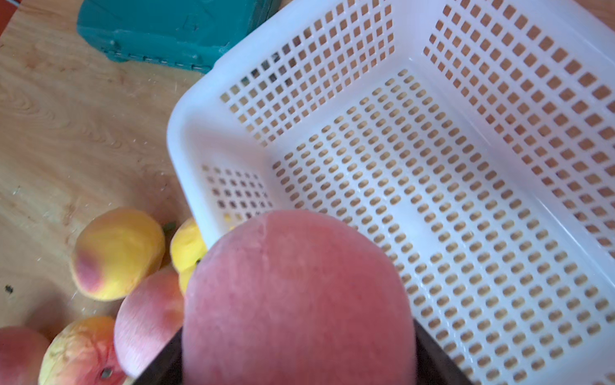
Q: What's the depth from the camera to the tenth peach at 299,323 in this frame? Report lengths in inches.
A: 2.9 in
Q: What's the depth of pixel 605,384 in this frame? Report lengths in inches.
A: 7.9 in
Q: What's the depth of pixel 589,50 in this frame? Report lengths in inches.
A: 6.5 in
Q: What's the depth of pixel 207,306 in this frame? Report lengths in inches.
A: 3.1 in
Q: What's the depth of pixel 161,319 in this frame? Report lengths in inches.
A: 8.9 in
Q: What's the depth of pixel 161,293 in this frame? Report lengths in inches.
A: 9.3 in
